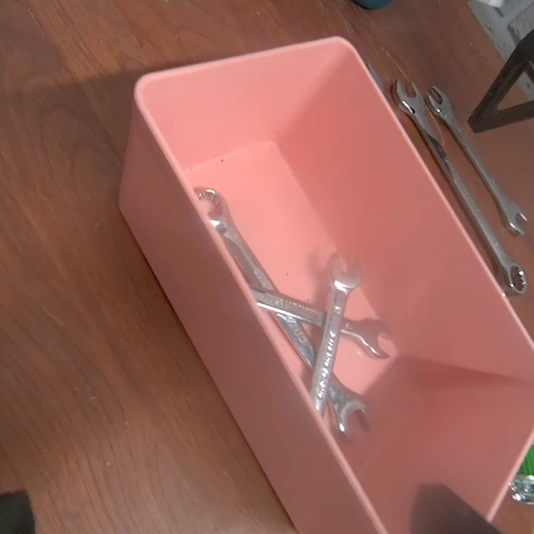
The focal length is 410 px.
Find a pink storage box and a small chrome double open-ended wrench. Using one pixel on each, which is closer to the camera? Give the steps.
Pink storage box: pixel (278, 127), depth ≈ 29.6 cm
Small chrome double open-ended wrench: pixel (346, 402), depth ≈ 26.0 cm
Compare the depths: 26.0 < 29.6
Closer to the camera: small chrome double open-ended wrench
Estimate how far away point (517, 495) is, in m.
0.291
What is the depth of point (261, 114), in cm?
26.3
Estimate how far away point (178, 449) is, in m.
0.212
